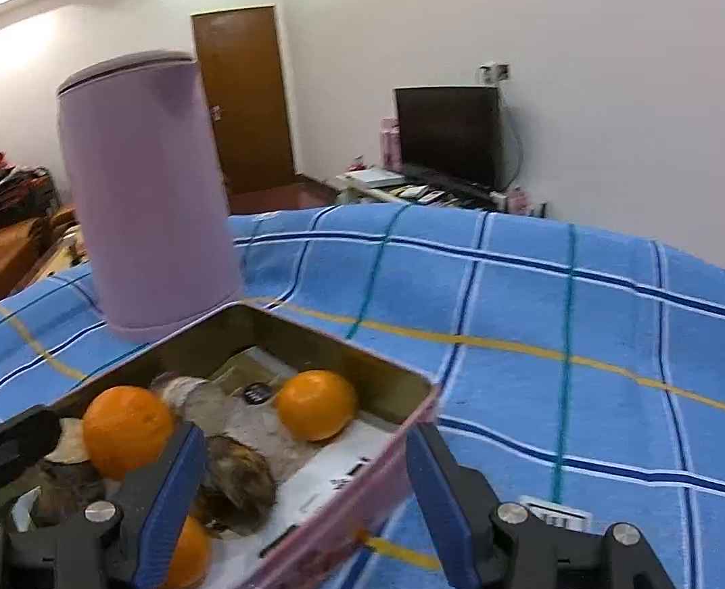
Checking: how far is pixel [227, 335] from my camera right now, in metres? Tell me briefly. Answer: From the viewpoint of this photo, pixel [227, 335] is 0.257 metres away.
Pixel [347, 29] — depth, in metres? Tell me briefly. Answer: In this image, the depth of pixel [347, 29] is roughly 2.595 metres.
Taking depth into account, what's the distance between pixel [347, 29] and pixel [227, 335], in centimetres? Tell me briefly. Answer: Between pixel [347, 29] and pixel [227, 335], the distance is 305.7 centimetres.
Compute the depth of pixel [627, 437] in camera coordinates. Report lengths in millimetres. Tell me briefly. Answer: In this image, the depth of pixel [627, 437] is roughly 191 millimetres.
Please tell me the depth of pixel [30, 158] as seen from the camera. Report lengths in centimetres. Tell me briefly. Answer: In camera coordinates, pixel [30, 158] has a depth of 300.0 centimetres.
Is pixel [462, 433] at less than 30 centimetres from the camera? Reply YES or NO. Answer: YES
